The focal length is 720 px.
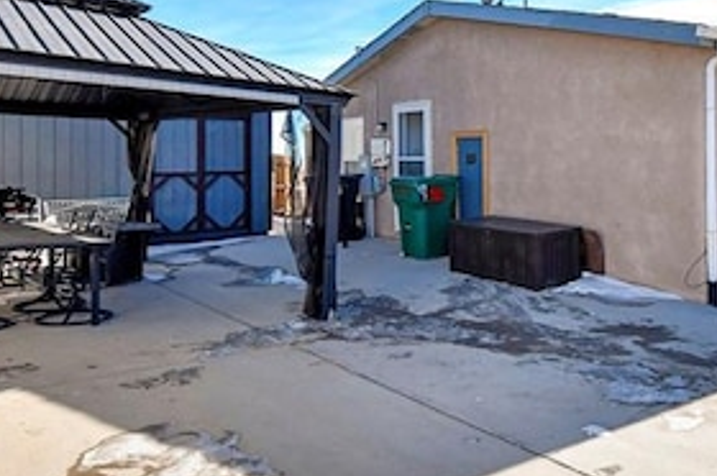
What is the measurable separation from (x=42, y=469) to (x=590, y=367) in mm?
3529

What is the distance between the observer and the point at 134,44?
6.60m

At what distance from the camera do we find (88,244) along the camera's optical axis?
684 cm

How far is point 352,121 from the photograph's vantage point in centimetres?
1338

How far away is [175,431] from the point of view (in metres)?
4.35

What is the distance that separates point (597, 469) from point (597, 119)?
586 centimetres

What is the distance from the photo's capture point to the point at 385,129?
40.6 feet

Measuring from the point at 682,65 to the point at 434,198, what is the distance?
409cm

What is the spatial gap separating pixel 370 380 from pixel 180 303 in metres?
3.74

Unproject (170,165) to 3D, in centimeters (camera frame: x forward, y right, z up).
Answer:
(1387, -324, 134)

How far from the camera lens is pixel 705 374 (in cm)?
495

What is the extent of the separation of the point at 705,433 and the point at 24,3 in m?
6.46

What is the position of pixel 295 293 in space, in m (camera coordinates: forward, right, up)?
(8.80, -0.66, -0.64)

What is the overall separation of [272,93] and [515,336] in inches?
123

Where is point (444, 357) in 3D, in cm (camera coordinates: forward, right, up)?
(576, 72, -95)

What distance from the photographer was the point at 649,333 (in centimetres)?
619

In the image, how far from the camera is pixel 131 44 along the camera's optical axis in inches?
259

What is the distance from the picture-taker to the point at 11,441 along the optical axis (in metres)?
4.37
